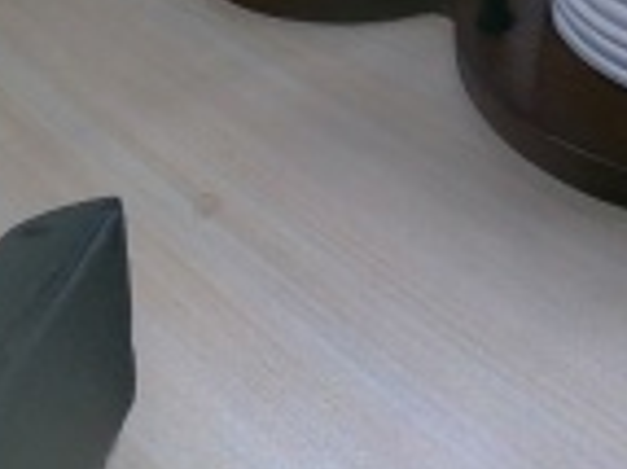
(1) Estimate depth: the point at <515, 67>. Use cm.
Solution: Approximately 19.2 centimetres.
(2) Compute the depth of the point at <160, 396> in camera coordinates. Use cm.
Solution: Approximately 16.9 centimetres.
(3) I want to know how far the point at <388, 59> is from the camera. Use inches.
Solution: Approximately 8.5 inches.
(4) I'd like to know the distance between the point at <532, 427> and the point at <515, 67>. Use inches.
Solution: Approximately 3.0 inches.
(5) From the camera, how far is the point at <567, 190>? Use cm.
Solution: Approximately 18.3 centimetres.
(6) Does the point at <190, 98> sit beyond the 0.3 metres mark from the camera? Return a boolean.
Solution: False
